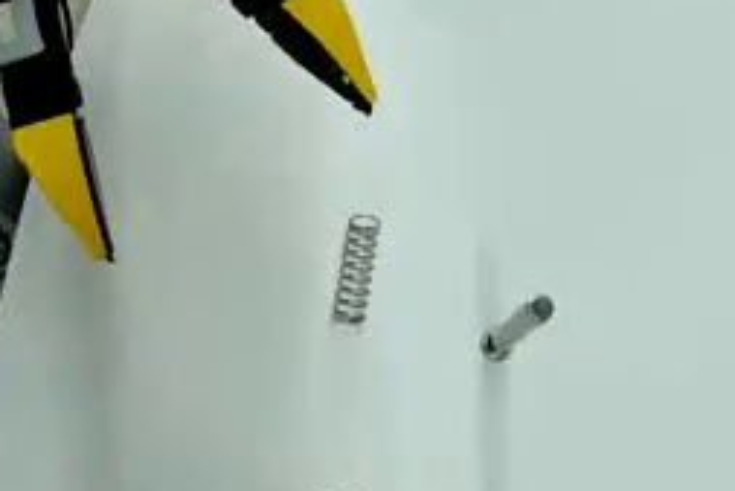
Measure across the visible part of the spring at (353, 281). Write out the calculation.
Physical size ≈ 5.3 cm
Edges: (347, 322), (365, 216)
Apparent size = √((365 − 347)² + (322 − 216)²) = 108 px
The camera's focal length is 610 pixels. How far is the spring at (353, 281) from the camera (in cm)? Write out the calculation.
Distance = focal length × physical size ÷ apparent size = 610 × 5.3 ÷ 108 = 29.9 cm
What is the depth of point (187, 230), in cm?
29.5
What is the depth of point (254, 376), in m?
0.269
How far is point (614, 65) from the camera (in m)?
0.363
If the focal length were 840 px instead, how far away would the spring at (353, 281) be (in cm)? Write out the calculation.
Distance = focal length × physical size ÷ apparent size = 840 × 5.3 ÷ 108 = 41.2 cm
